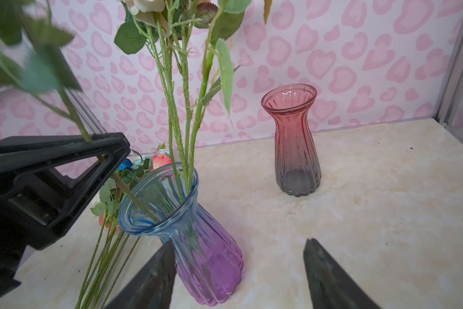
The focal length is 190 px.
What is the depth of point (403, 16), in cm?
41.9
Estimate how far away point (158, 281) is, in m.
0.075
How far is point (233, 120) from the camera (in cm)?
66.3
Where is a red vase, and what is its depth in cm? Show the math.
Location: (291, 161)
Edges: (288, 84), (294, 195)
Span in the image = sqrt((294 - 288)^2 + (195 - 84)^2) = 111 px
Real span ≈ 22.7 cm
Distance from the camera = focal length * real span / span in the image = 190 * 22.7 / 111 = 38.9 cm
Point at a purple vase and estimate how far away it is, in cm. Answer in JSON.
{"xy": [210, 263], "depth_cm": 26.7}
